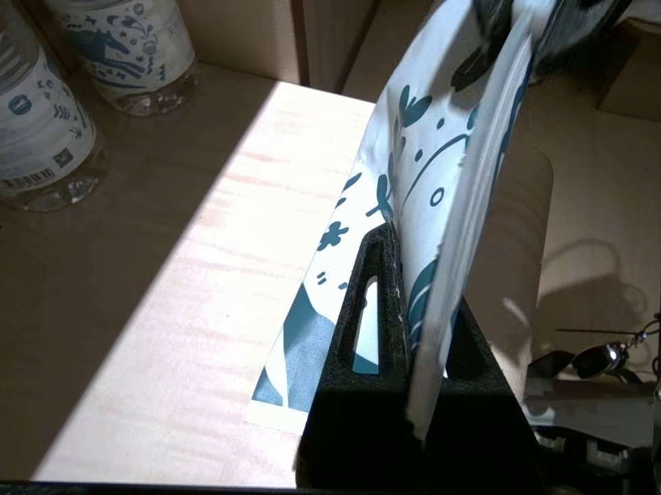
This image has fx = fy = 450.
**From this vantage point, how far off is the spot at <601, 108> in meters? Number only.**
1.392

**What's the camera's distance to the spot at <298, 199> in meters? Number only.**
0.279

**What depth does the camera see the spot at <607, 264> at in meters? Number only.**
1.114

